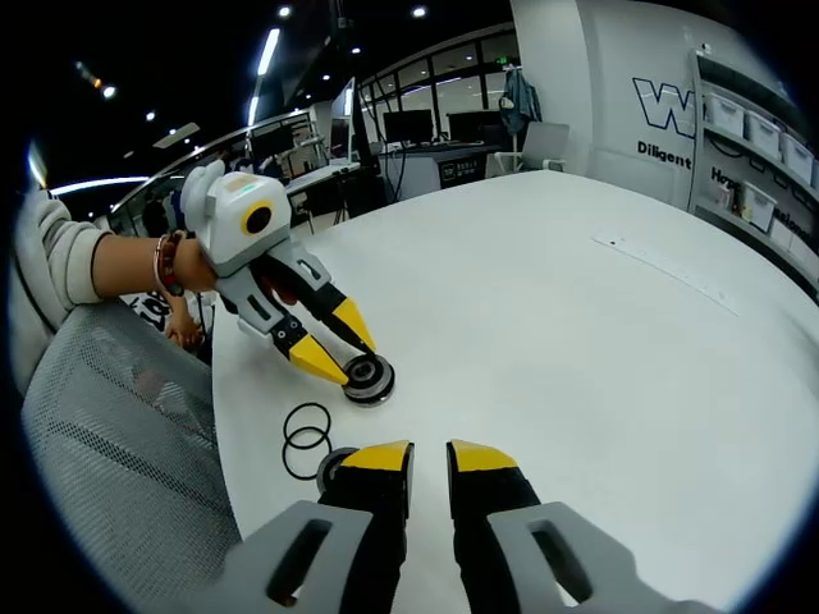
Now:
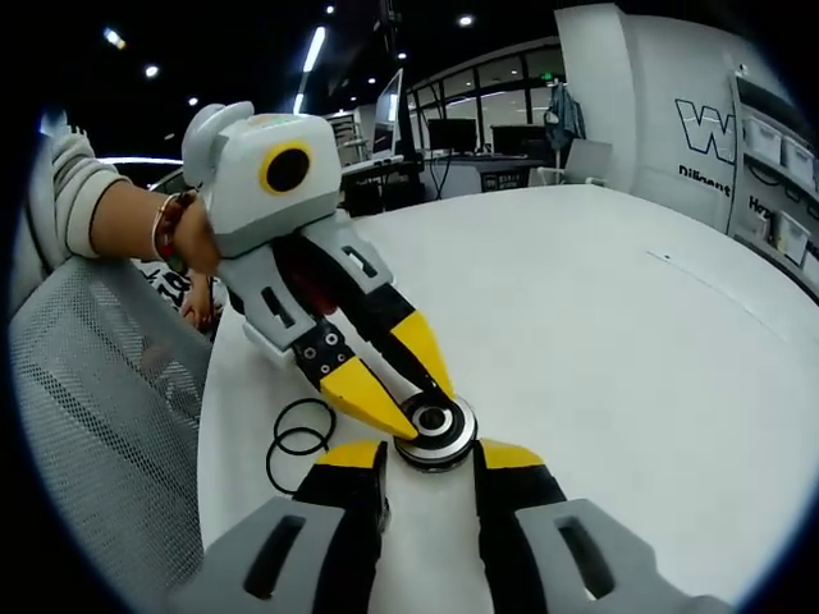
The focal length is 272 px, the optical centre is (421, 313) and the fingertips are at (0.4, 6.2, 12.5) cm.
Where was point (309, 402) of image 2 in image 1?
[307, 404]
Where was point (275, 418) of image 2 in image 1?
[283, 421]
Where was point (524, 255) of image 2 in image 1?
[473, 254]
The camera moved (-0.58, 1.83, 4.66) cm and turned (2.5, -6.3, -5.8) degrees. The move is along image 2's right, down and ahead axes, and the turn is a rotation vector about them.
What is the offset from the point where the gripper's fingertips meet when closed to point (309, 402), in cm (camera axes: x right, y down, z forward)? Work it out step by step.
Same point in image 1: (307, 404)
Lens distortion: too large to triangulate
Estimated depth ≈ 16.8 cm
Right of the camera ≈ -7.7 cm
Down from the camera ≈ 6.1 cm
From the fingertips = (right, down, depth) - fingertips = (-7.7, 6.1, 16.8) - (0.4, 6.2, 12.5) = (-8.1, -0.1, 4.3) cm
Is that point where the fingertips would close? no
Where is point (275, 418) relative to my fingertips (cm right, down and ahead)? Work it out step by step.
Same point in image 1: (283, 421)
Lens distortion: too large to triangulate
Estimated depth ≈ 15.6 cm
Right of the camera ≈ -10.0 cm
Down from the camera ≈ 7.2 cm
From the fingertips = (right, down, depth) - fingertips = (-10.0, 7.2, 15.6) - (0.4, 6.2, 12.5) = (-10.4, 1.0, 3.1) cm
Is that point where the fingertips would close? no
